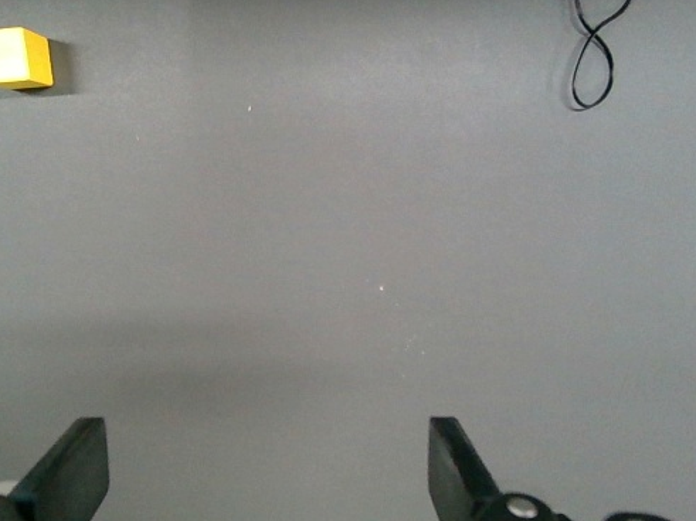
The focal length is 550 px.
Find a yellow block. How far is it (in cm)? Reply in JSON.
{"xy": [13, 55], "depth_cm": 52.6}
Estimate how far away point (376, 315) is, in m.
0.598
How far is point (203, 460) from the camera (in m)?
0.635
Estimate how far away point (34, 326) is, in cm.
61.7
